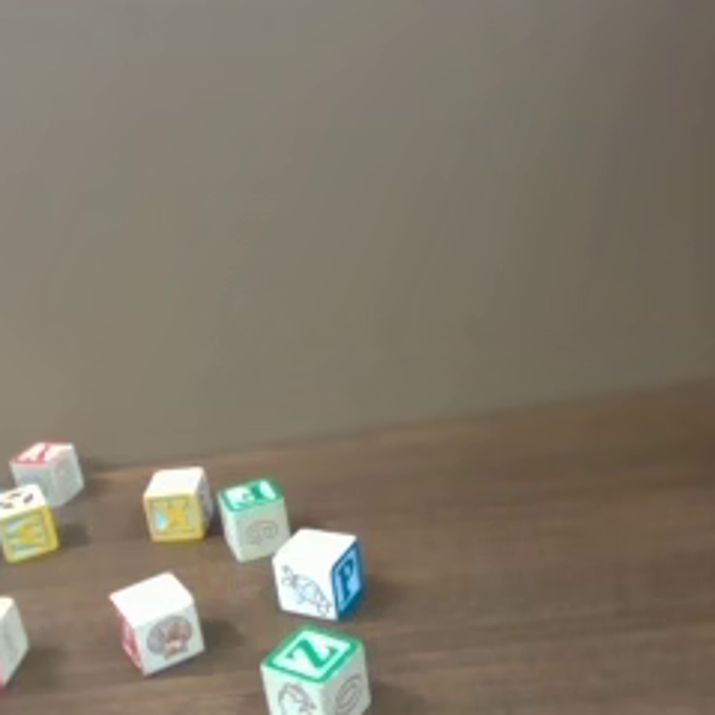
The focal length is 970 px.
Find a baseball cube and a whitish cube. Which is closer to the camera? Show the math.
Baseball cube: at (315, 674), depth ≈ 36.8 cm
Whitish cube: at (160, 629), depth ≈ 42.7 cm
Depths: 36.8 < 42.7
Closer: baseball cube
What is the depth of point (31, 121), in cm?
55.2
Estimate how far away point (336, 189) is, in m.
0.57
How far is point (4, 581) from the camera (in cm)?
53.1
